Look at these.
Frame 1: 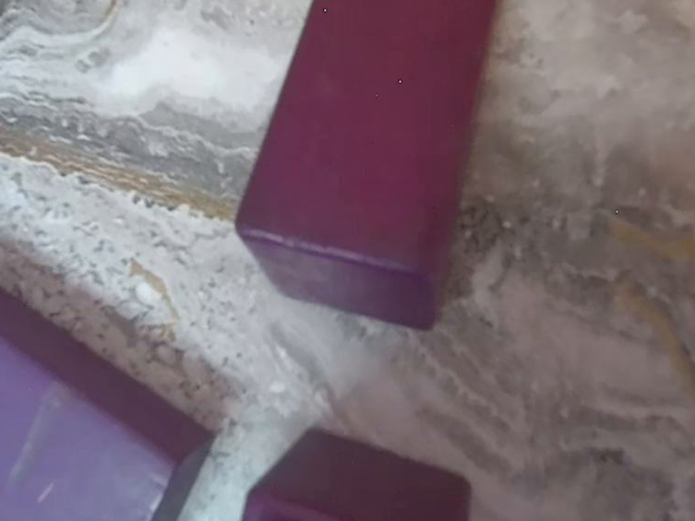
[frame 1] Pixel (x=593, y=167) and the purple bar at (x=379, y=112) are 0.04 m apart.
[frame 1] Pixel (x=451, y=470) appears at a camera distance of 0.11 m.
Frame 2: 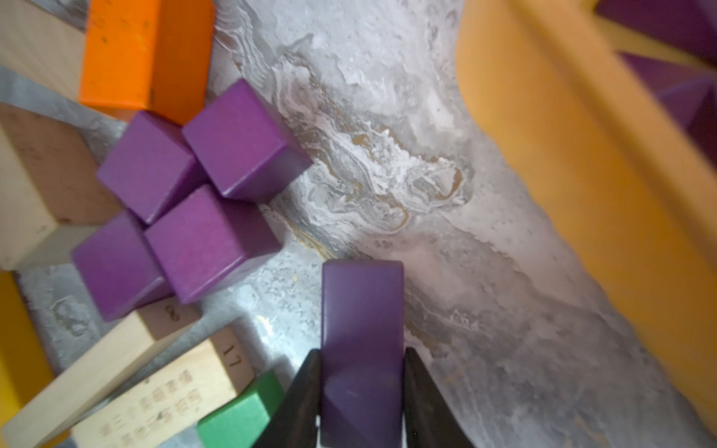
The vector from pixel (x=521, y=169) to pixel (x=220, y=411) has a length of 0.14 m.
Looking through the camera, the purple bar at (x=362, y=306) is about 0.09 m away.
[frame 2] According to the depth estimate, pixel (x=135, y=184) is 0.09 m from the camera.
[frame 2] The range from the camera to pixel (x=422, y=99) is 0.11 m.
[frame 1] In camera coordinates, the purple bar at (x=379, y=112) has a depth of 0.09 m.
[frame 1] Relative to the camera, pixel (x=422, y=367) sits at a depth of 0.11 m.
